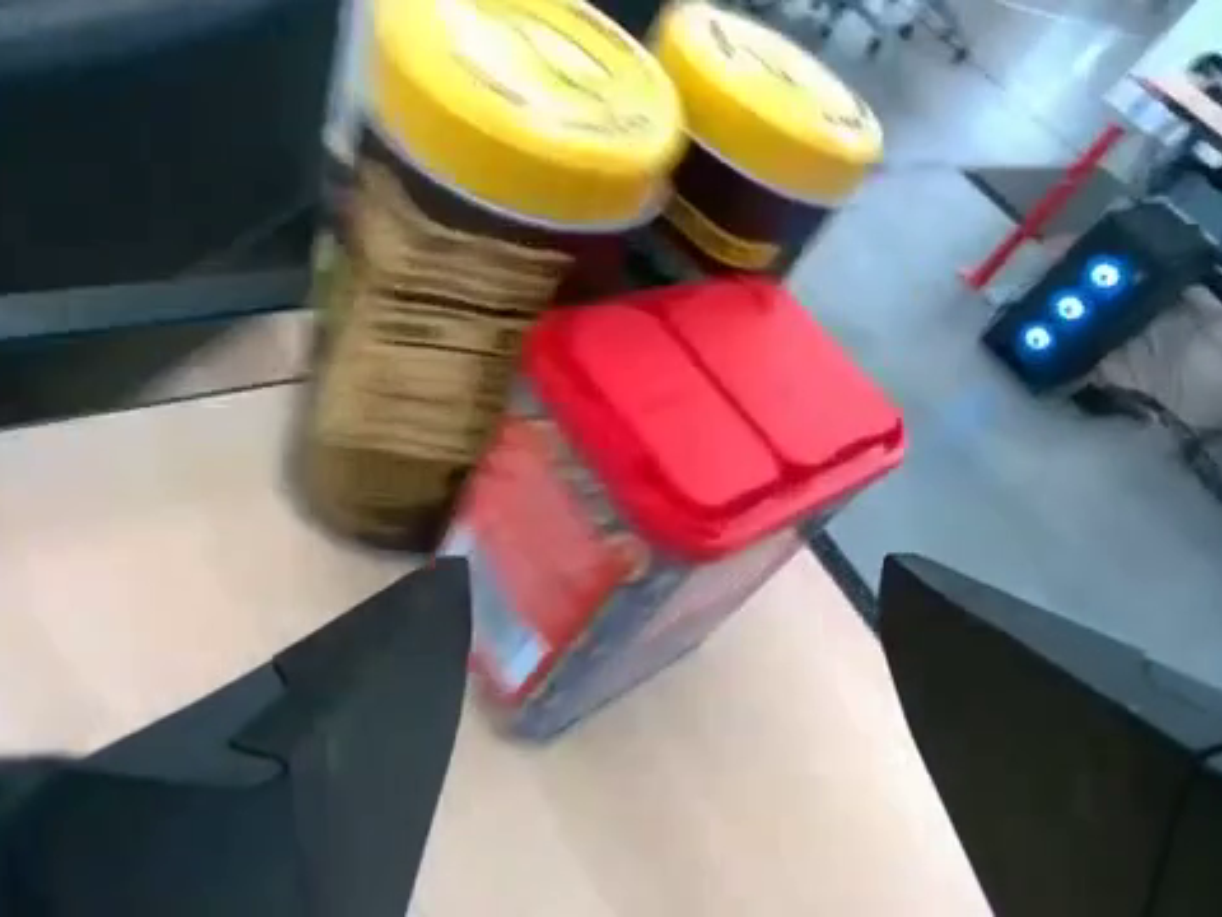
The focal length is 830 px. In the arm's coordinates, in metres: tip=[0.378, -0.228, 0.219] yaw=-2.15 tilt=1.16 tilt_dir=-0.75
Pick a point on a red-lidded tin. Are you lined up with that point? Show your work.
Red-lidded tin: pixel (663, 497)
Where the gripper would land if it went straight down: (505, 805)
Offset right in the image ≈ -0.003 m
Offset up in the image ≈ 0.015 m
Image right, in the arm's axes = (cos(yaw), sin(yaw)) = (cos(-2.15), sin(-2.15)) = (-0.547, -0.837)
Image up, in the arm's axes = (-sin(yaw), cos(yaw)) = (0.837, -0.547)
Move = offset right · image right + offset up · image up = -0.003 · (-0.547, -0.837) + 0.015 · (0.837, -0.547) = (0.014, -0.006) m
New position = tip + move = (0.378, -0.228) + (0.014, -0.006) = (0.392, -0.234) m
Length of the move = √(0.014² + (-0.006)²) = 0.015 m
Lined up (within 0.02 m)? 0.015 < 0.02, so yes
